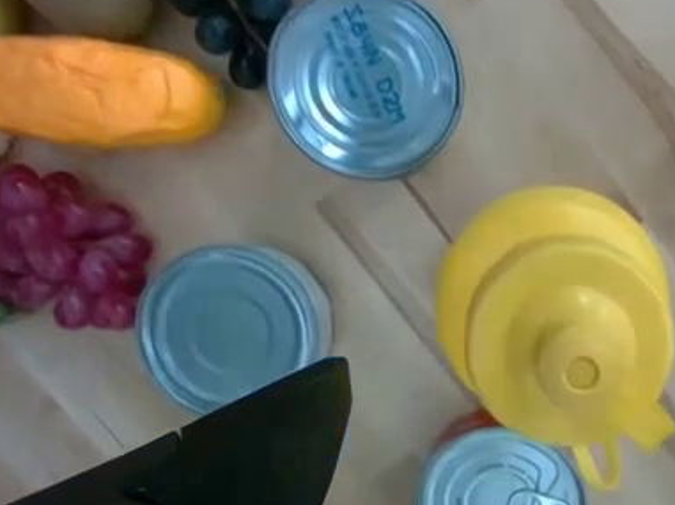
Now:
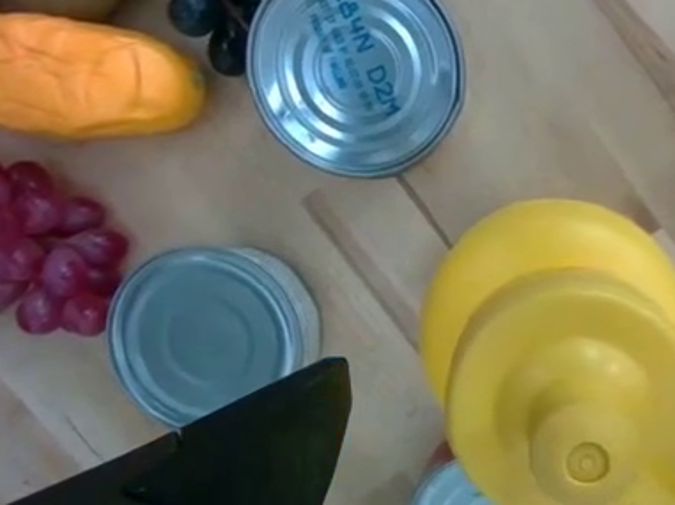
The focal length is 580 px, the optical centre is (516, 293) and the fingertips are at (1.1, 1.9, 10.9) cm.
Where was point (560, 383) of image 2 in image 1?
[559, 320]
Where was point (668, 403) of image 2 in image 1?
[645, 338]
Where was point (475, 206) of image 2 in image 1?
[473, 203]
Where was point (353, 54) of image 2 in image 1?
[363, 67]
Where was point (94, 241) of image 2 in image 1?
[123, 244]
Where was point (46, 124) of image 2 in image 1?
[86, 135]
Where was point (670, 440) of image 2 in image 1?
[648, 367]
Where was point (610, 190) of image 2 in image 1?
[597, 185]
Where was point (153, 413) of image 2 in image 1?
[181, 402]
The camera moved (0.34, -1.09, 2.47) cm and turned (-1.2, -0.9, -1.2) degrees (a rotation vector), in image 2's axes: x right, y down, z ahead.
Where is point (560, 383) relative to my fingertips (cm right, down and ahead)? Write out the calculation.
Same point in image 1: (559, 320)
Lens distortion: small
Without the rotation = (559, 320) rotated by (1.2, 0.9, 1.2) degrees = (568, 309)
Shift in y = 309 − 383 = -74 px
Pixels from centre = 309 − 293 = 16 px
Depth = (focal length × move down − pixels from centre × move ahead) ÷ shift = (580 × (-1.09) − 16 × 2.47) ÷ (-74) = (-632.2 − 39.52) ÷ (-74) = -671.72 ÷ (-74) = 9.1 cm
Right of the camera = (x − centre x) × depth ÷ focal length = (560 − 516) × 9.1 ÷ 580 = 0.7 cm
Down from the camera = (y − centre y) × depth ÷ focal length = (383 − 293) × 9.1 ÷ 580 = 1.4 cm
Offset = (right, down, depth) − fingertips = (0.7, 1.4, 9.1) − (1.1, 1.9, 10.9) = (-0.4, -0.5, -1.8) cm
Would closing now pinch that exact spot? maybe
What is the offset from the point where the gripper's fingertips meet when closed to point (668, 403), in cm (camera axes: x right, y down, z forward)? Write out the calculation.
Same point in image 1: (645, 338)
Lens distortion: small
Without the rotation = (645, 338) rotated by (1.2, 0.9, 1.2) degrees = (654, 329)
Shift in y = 329 − 403 = -74 px
Pixels from centre = 329 − 293 = 36 px
Depth = (focal length × move down − pixels from centre × move ahead) ÷ shift = (580 × (-1.09) − 36 × 2.47) ÷ (-74) = (-632.2 − 88.92) ÷ (-74) = -721.12 ÷ (-74) = 9.7 cm
Right of the camera = (x − centre x) × depth ÷ focal length = (668 − 516) × 9.7 ÷ 580 = 2.5 cm
Down from the camera = (y − centre y) × depth ÷ focal length = (403 − 293) × 9.7 ÷ 580 = 1.8 cm
Offset = (right, down, depth) − fingertips = (2.5, 1.8, 9.7) − (1.1, 1.9, 10.9) = (1.4, -0.1, -1.2) cm
Would closing now pinch that exact spot? yes
